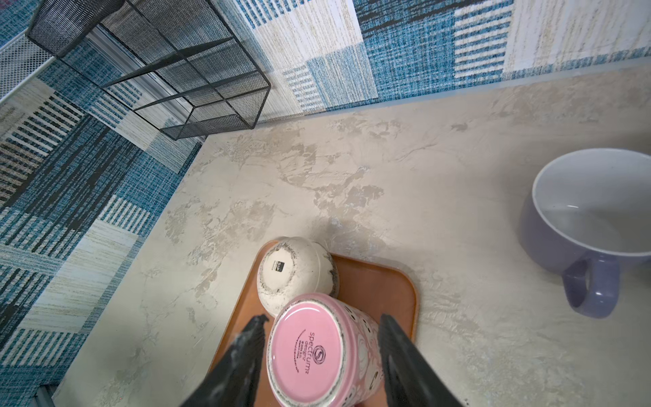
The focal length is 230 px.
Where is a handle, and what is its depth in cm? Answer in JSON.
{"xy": [593, 300], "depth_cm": 16.7}
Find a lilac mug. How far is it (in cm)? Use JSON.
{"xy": [584, 231], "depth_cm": 23.5}
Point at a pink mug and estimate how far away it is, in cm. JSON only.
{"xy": [324, 363], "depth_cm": 17.9}
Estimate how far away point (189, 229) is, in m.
0.56
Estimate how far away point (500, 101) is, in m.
0.34
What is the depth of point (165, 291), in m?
0.49
